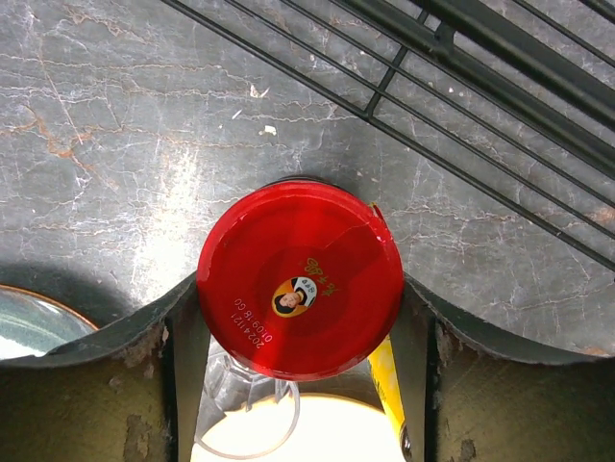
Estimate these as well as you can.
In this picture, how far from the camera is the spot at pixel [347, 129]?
Approximately 0.241 meters.
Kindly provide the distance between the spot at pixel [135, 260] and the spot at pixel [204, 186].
Approximately 0.071 meters.
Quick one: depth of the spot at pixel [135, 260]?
Approximately 0.255 meters.
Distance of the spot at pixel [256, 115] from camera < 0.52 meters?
Yes.
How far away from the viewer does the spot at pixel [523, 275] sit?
Approximately 0.257 meters.
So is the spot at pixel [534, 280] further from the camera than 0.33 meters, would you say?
No.
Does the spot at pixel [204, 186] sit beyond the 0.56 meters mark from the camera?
No.
